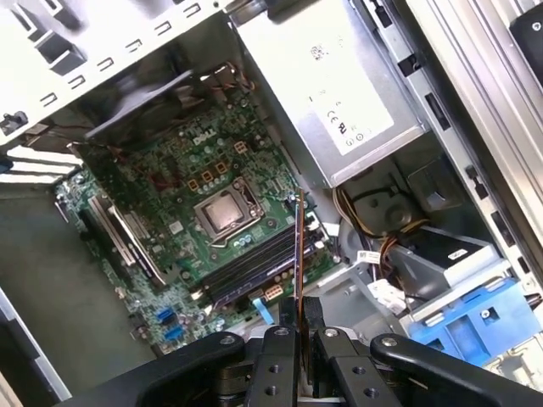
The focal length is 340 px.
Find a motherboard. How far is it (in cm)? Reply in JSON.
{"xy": [183, 216], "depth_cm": 38.1}
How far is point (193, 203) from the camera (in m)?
0.379
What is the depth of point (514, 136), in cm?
38.7
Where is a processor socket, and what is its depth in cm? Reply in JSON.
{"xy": [232, 209], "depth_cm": 37.5}
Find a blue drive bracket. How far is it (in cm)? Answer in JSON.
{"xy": [490, 320], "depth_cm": 23.2}
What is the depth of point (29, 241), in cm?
31.3
